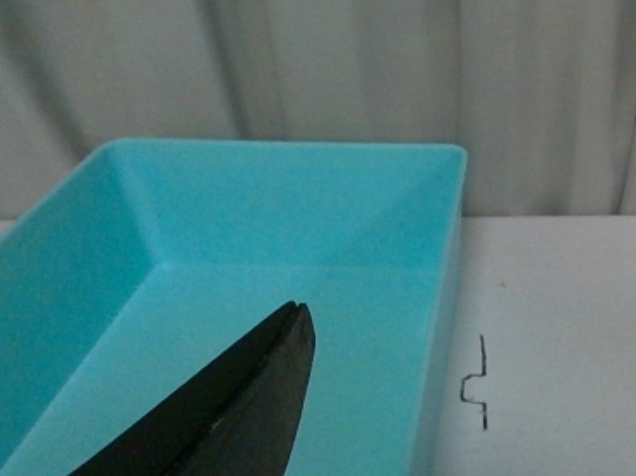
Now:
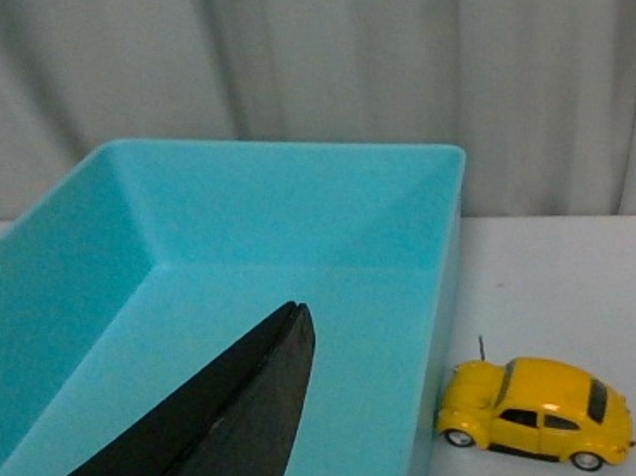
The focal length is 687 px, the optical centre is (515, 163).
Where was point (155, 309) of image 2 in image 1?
[156, 308]
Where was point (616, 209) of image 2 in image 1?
[617, 209]
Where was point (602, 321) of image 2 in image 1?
[603, 321]
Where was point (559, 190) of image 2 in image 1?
[561, 190]
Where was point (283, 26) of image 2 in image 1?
[285, 26]
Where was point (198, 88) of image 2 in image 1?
[199, 87]
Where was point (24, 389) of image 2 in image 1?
[25, 388]
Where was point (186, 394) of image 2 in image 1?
on the gripper
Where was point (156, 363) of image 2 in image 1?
[157, 363]
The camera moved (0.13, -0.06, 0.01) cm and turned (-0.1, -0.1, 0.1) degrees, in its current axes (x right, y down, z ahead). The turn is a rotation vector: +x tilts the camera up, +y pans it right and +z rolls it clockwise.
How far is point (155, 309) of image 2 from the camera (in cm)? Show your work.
Same point in image 1: (156, 308)
Lens distortion: small
Corrected for the turn = (156, 308) rotated by (0.1, 0.1, -0.1) degrees = (158, 307)
Disparity in x = 158 - 155 = 3 px, too small to triangulate
Depth: about 45.8 cm
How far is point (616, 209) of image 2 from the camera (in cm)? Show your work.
Same point in image 1: (617, 209)
Lens distortion: small
Corrected for the turn = (617, 209) rotated by (0.1, 0.1, -0.1) degrees = (618, 208)
Disparity in x = 618 - 616 = 2 px, too small to triangulate
Depth: about 56.3 cm
